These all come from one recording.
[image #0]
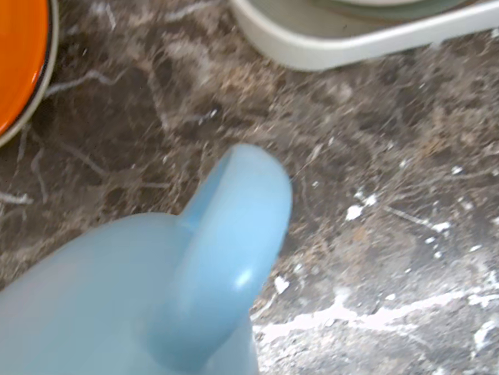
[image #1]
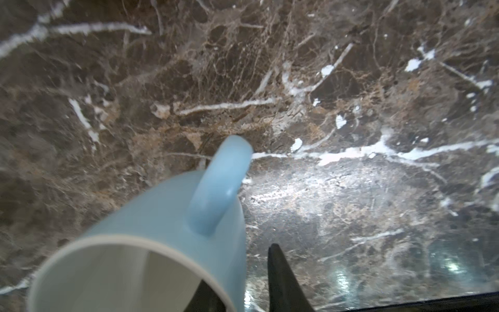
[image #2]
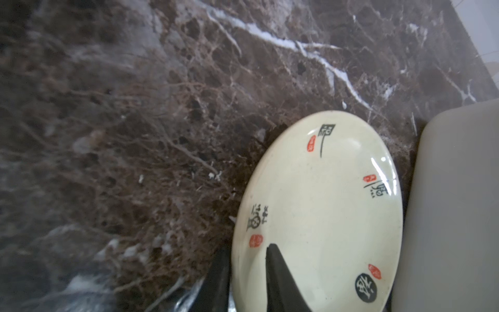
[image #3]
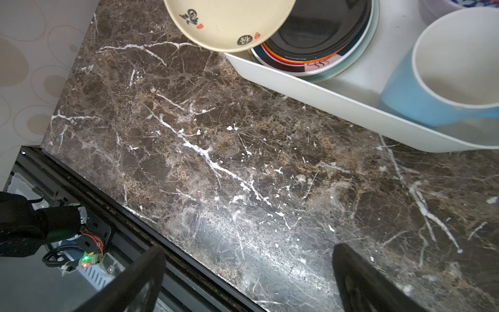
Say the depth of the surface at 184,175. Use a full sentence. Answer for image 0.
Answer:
From where the picture was taken, the surface at 184,175 is about 23.3 cm away.
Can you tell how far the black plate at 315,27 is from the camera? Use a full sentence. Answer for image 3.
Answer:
The depth at the black plate at 315,27 is 25.6 cm.
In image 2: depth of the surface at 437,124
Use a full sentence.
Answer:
Along the camera's viewing axis, the surface at 437,124 is 18.1 cm out.
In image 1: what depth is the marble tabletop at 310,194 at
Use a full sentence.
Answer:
The depth at the marble tabletop at 310,194 is 16.0 cm.
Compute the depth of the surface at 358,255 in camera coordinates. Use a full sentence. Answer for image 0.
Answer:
The surface at 358,255 appears at a camera distance of 23.7 cm.
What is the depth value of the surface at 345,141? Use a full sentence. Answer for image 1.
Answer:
The range from the camera to the surface at 345,141 is 14.8 cm.
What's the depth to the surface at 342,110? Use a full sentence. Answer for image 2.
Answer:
Measured from the camera, the surface at 342,110 is 14.2 cm away.
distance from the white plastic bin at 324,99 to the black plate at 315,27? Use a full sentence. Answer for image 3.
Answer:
Going straight from the white plastic bin at 324,99 to the black plate at 315,27 covers 11.6 cm.
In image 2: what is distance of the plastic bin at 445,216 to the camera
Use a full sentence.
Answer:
In camera coordinates, the plastic bin at 445,216 has a depth of 15.0 cm.
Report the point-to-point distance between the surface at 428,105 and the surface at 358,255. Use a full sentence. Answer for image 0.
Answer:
The surface at 428,105 and the surface at 358,255 are 9.6 cm apart.
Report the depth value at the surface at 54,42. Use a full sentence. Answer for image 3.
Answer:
The distance between the lens and the surface at 54,42 is 46.9 cm.
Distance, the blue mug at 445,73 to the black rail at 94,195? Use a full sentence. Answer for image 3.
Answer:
Taking depth into account, the blue mug at 445,73 and the black rail at 94,195 are 60.9 cm apart.
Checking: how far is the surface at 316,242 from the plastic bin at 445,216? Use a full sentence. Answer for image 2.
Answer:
The surface at 316,242 and the plastic bin at 445,216 are 12.5 cm apart.
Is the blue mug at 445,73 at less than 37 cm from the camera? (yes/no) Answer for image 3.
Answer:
yes
